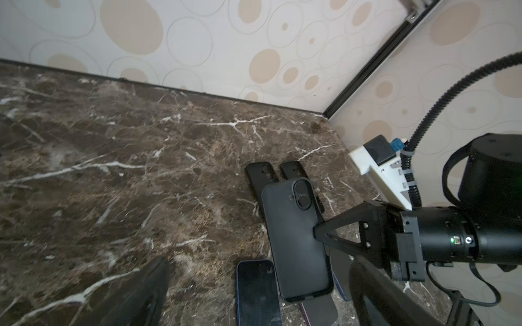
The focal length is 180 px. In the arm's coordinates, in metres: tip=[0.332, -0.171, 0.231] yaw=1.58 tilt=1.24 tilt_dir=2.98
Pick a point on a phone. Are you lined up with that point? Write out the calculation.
Phone: at (292, 214)
Where the gripper would land if lowered vertically: (181, 312)
Offset right in the image ≈ 0.102 m
Offset up in the image ≈ 0.094 m
Image right, in the arm's axes = (cos(yaw), sin(yaw)) = (cos(1.58), sin(1.58)) = (-0.009, 1.000)
Image up, in the arm's axes = (-sin(yaw), cos(yaw)) = (-1.000, -0.009)
Move = offset right × image right + offset up × image up = 0.102 × (-0.009, 1.000) + 0.094 × (-1.000, -0.009) = (-0.095, 0.101) m
New position = tip + move = (0.332, -0.171) + (-0.095, 0.101) = (0.237, -0.070) m
Distance to move = √((-0.095)² + 0.101²) = 0.139 m
Lined up (within 0.02 m)? 0.139 ≥ 0.02, so no
